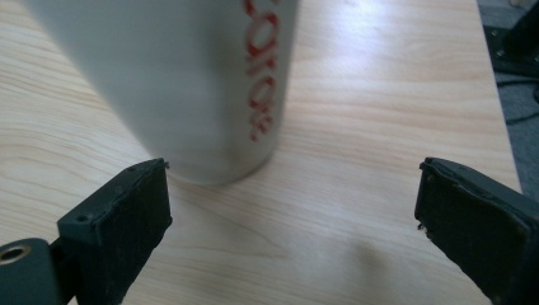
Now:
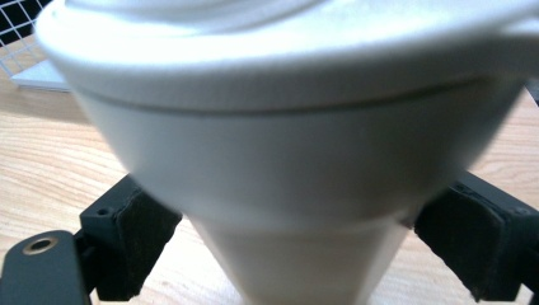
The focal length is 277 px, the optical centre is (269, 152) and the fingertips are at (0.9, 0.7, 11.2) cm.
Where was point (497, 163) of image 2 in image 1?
[420, 42]
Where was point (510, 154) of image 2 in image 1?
[433, 35]
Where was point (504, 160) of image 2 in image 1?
[426, 40]
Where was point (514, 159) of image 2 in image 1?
[435, 39]
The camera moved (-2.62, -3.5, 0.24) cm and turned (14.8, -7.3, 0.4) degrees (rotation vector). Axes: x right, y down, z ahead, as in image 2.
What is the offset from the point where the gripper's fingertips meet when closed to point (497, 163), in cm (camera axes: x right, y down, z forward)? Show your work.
Same point in image 1: (420, 42)
Lens distortion: small
Without the rotation = (420, 42) rotated by (-14.8, 7.3, -0.4) degrees = (456, 112)
Shift in y = 112 − 163 = -51 px
Pixels from centre = 112 − 152 = -40 px
Depth = (focal length × move down − pixels from centre × move ahead) / shift = (277 × (-3.5) − (-40) × 0.24) / (-51) = (-969.5 − (-9.6)) / (-51) = -959.9 / (-51) = 18.8 cm
Right of the camera ≈ 15.7 cm
Down from the camera ≈ 0.8 cm
From the fingertips = (right, down, depth) − fingertips = (15.7, 0.8, 18.8) − (0.9, 0.7, 11.2) = (14.8, 0.1, 7.6) cm
Between the fingers? no
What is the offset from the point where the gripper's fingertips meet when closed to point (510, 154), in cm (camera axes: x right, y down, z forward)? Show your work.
Same point in image 1: (433, 35)
Lens distortion: small
Without the rotation = (433, 35) rotated by (-14.8, 7.3, -0.4) degrees = (469, 105)
Shift in y = 105 − 154 = -49 px
Pixels from centre = 105 − 152 = -47 px
Depth = (focal length × move down − pixels from centre × move ahead) / shift = (277 × (-3.5) − (-47) × 0.24) / (-49) = (-969.5 − (-11.28)) / (-49) = -958.22 / (-49) = 19.6 cm
Right of the camera ≈ 17.3 cm
Down from the camera ≈ 0.2 cm
From the fingertips = (right, down, depth) − fingertips = (17.3, 0.2, 19.6) − (0.9, 0.7, 11.2) = (16.4, -0.5, 8.4) cm
Between the fingers? no
